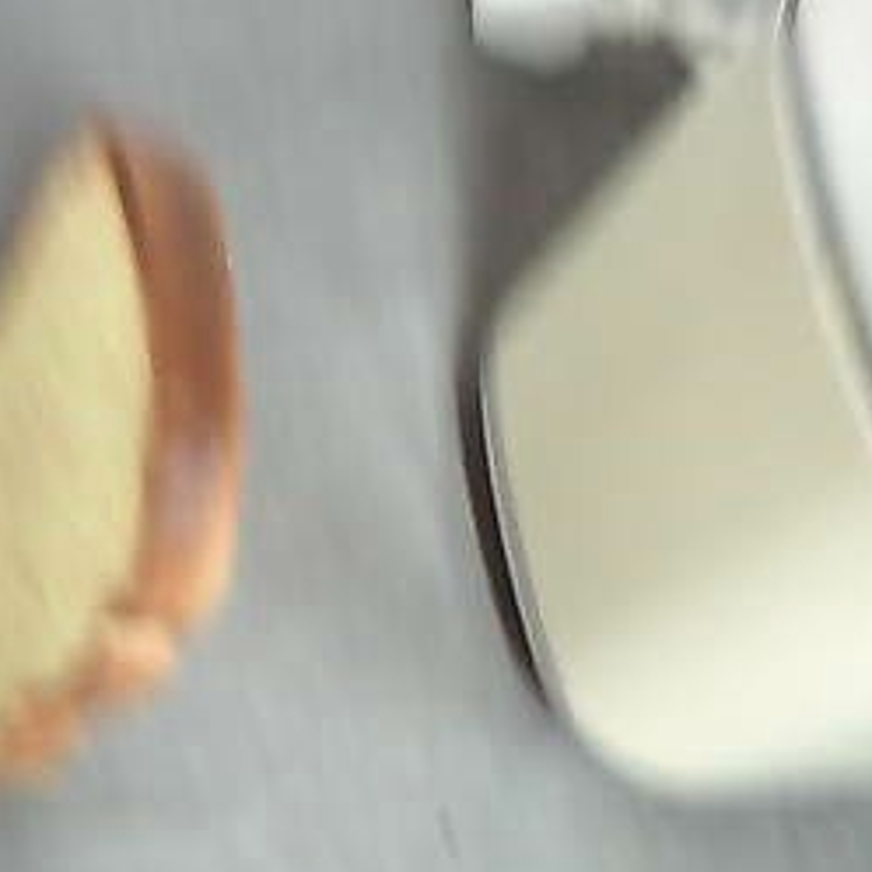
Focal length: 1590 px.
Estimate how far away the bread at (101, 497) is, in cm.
31.1
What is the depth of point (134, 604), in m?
0.292
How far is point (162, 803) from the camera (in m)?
0.407
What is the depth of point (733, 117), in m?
0.308
